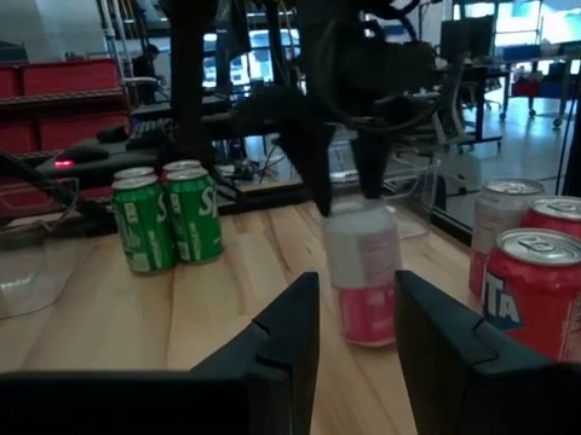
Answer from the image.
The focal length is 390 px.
| required lateral move for the green can at pixel 141,209 | Left |
| tool tip to the white can at pixel 361,227 | 20.9 cm |
| fingertip approach distance the green can at pixel 141,209 | 36.4 cm |
